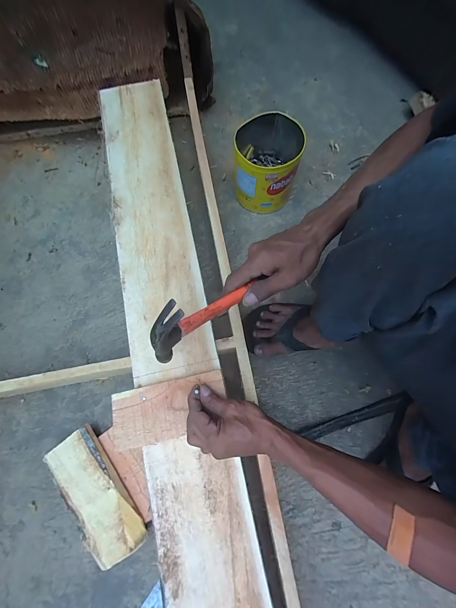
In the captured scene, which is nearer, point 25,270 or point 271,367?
point 271,367

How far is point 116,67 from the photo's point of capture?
592 millimetres

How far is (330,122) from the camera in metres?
0.776

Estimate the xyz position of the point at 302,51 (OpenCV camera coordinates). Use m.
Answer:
(0.229, -0.785, 0.816)

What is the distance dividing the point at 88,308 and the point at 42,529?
441 mm

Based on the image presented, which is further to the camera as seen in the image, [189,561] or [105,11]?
[105,11]

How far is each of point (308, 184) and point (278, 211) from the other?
121 mm

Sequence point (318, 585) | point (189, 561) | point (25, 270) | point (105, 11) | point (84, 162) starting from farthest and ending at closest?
point (84, 162) > point (25, 270) > point (105, 11) > point (318, 585) > point (189, 561)

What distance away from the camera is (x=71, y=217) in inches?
26.99

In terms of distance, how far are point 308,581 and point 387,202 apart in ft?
2.076

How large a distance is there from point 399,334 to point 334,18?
1.064m

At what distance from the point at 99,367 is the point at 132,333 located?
0.088 m

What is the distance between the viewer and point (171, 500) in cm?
39.5

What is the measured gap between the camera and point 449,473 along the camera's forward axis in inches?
15.36

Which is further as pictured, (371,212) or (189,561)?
(189,561)

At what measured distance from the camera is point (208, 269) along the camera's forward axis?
0.653 metres

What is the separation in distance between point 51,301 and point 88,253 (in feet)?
0.477

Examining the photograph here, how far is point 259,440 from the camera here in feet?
1.107

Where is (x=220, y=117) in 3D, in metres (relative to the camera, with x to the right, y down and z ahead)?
(-0.024, -0.545, 0.766)

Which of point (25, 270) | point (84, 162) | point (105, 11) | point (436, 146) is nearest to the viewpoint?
point (436, 146)

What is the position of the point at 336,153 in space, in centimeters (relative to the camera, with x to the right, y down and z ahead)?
(30.1, -42.2, 73.9)

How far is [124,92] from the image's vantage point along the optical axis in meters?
0.591

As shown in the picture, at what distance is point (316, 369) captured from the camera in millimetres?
579
